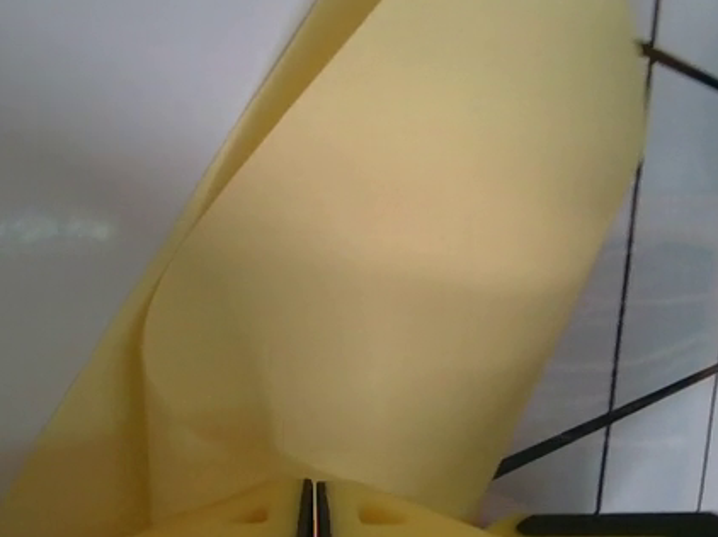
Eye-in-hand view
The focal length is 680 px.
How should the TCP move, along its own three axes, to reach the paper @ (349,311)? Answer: 5 mm to the right, 18 mm up and 24 mm forward to get there.
